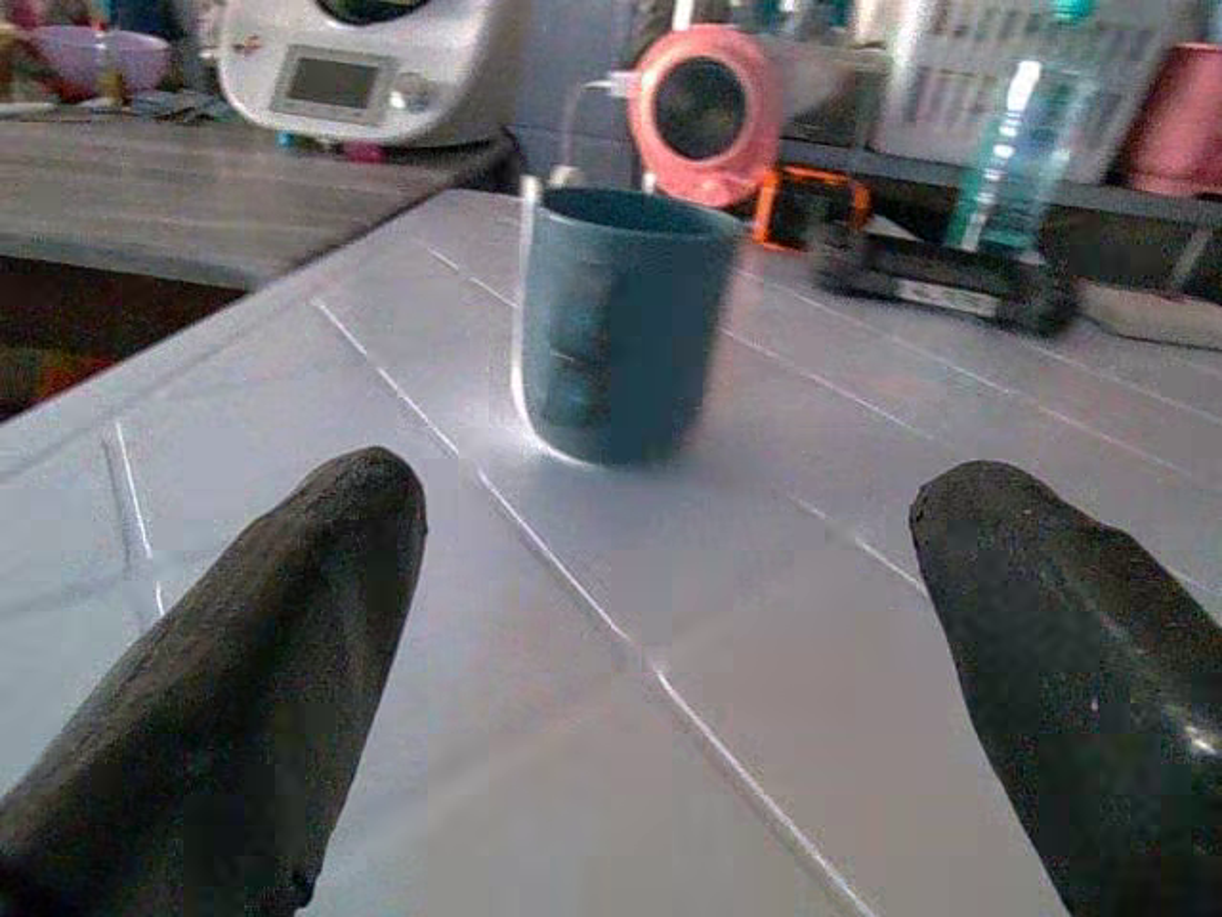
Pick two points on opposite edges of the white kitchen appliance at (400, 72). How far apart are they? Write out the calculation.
Physical size ≈ 30.9 cm
Endpoints: (220, 72), (516, 72)
Size in pixels = 516 - 220 = 296 px
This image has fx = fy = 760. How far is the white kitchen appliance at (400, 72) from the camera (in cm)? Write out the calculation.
Depth = focal length · physical size / size in pixels = 760 · 30.9 / 296 = 79.3 cm
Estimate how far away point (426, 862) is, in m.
0.135
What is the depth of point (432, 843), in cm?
13.8
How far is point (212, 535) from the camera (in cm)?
21.0
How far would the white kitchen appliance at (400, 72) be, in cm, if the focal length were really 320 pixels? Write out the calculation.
Depth = focal length · physical size / size in pixels = 320 · 30.9 / 296 = 33.4 cm
